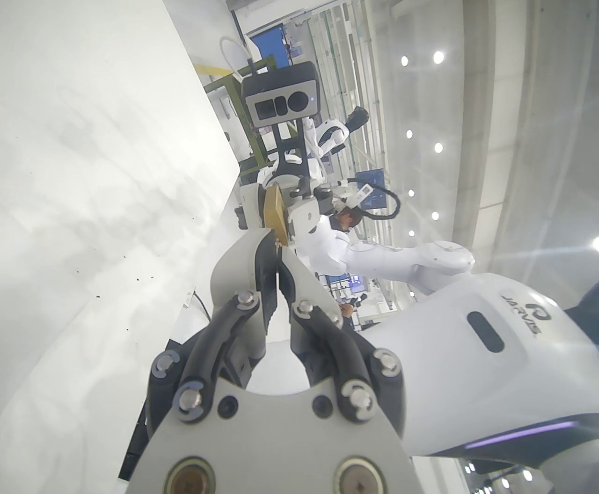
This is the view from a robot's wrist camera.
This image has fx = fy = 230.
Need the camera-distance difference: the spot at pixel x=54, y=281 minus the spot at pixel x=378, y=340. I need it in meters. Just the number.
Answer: -0.24
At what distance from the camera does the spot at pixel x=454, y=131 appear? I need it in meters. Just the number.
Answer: 3.59
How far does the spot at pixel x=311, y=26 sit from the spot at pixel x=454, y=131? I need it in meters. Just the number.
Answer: 3.37
